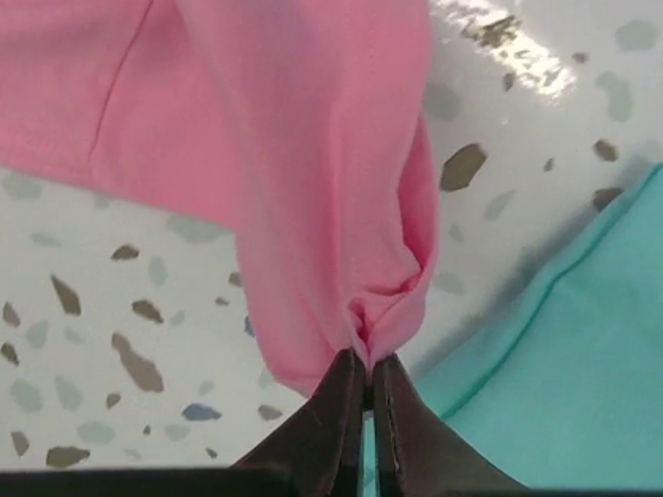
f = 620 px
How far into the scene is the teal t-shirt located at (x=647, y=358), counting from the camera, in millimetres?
The camera is 237 mm from the teal t-shirt located at (x=647, y=358).
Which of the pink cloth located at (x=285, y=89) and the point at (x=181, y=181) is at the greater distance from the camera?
The farther one is the point at (x=181, y=181).
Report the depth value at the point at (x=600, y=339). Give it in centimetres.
It's about 23.2 cm away.
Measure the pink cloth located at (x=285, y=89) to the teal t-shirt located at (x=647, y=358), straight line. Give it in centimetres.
~17.3 cm
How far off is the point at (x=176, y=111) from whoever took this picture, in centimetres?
It's roughly 21.7 cm from the lens.
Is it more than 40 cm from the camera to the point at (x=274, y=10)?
Nope.
